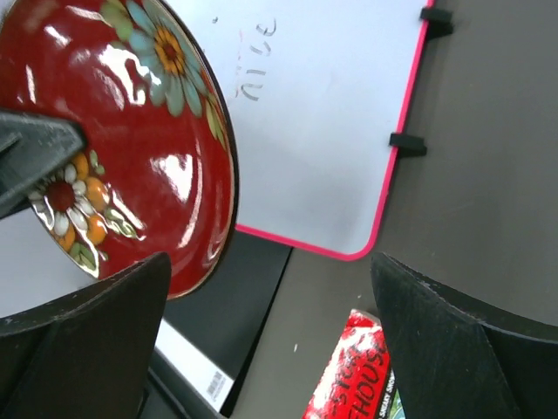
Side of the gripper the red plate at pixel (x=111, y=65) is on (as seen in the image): left
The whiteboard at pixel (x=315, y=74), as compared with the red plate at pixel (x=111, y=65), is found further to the right in the image.
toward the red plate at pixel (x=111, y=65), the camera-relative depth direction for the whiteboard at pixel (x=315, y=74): closer
